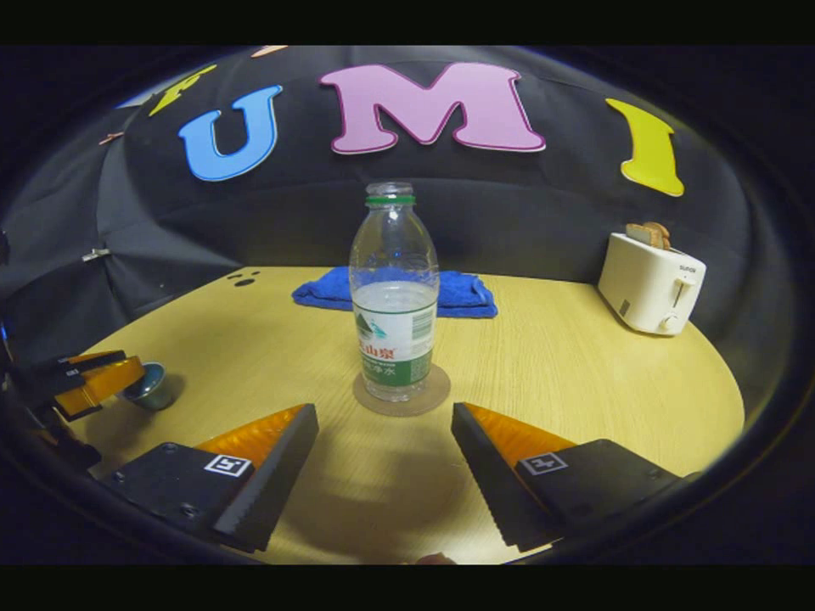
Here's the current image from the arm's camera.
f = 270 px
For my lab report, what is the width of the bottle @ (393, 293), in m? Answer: Around 0.064 metres
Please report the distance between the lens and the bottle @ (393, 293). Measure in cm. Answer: Around 18.0 centimetres
